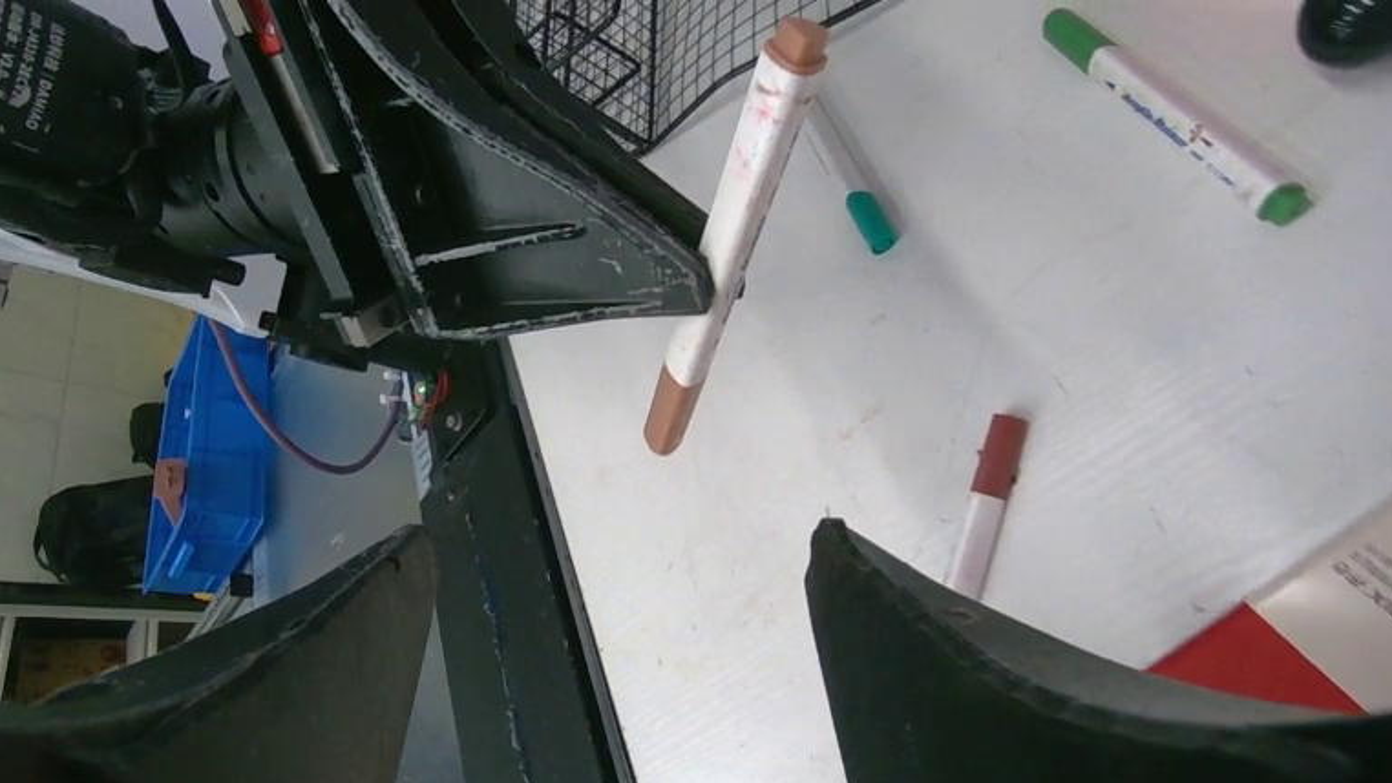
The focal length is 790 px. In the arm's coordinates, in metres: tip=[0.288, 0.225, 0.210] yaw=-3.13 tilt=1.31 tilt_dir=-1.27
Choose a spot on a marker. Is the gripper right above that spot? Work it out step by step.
Marker: at (1182, 119)
Spot straight below the gripper: (1037, 608)
Offset right in the image ~ 0.076 m
Offset up in the image ~ 0.152 m
Image right, in the arm's axes = (cos(yaw), sin(yaw)) = (cos(-3.13), sin(-3.13)) = (-1.000, -0.012)
Image up, in the arm's axes = (-sin(yaw), cos(yaw)) = (0.012, -1.000)
Move = offset right * image right + offset up * image up = 0.076 * (-1.000, -0.012) + 0.152 * (0.012, -1.000) = (-0.074, -0.153) m
Goal = tip + move = (0.288, 0.225) + (-0.074, -0.153) = (0.214, 0.072) m
Length of the move = sqrt((-0.074)**2 + (-0.153)**2) = 0.170 m
Lined up (within 0.02 m)? 0.170 >= 0.02, so no
